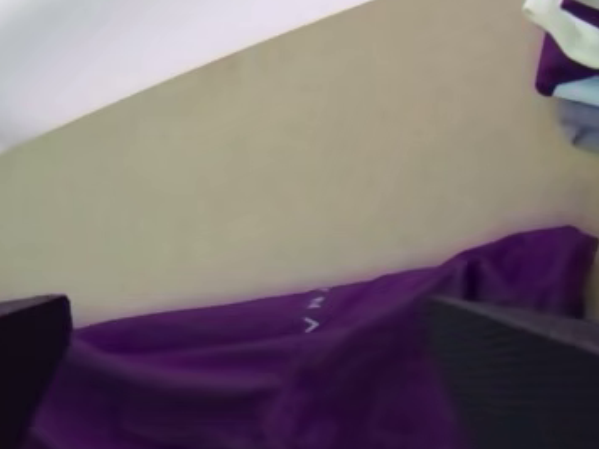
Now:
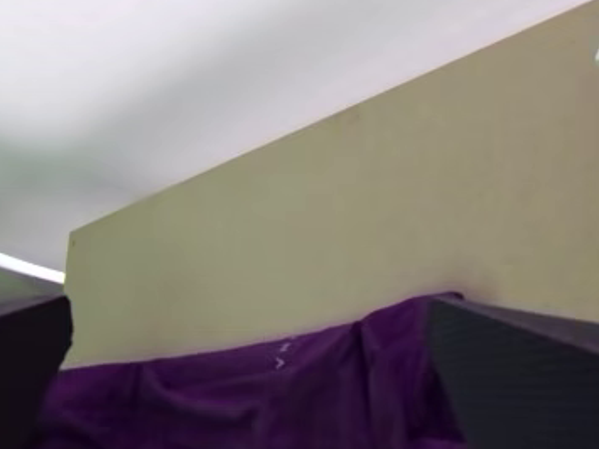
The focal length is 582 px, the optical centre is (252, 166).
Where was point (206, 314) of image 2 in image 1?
[62, 281]
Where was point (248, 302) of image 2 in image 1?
[106, 270]
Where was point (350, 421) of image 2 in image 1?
[212, 415]
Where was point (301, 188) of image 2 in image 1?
[168, 143]
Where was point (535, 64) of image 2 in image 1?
[447, 16]
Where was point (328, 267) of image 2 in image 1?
[193, 235]
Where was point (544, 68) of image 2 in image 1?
[456, 21]
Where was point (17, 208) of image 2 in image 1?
out of view
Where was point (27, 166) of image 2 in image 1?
out of view
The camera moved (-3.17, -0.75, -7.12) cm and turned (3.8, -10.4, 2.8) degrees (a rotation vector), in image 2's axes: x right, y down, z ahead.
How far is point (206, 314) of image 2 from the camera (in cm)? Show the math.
Same point in image 1: (62, 281)
Lens distortion: too large to triangulate
Estimated depth ≈ 66.8 cm
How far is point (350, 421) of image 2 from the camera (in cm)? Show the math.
Same point in image 1: (212, 415)
Lens distortion: too large to triangulate
Estimated depth ≈ 45.7 cm
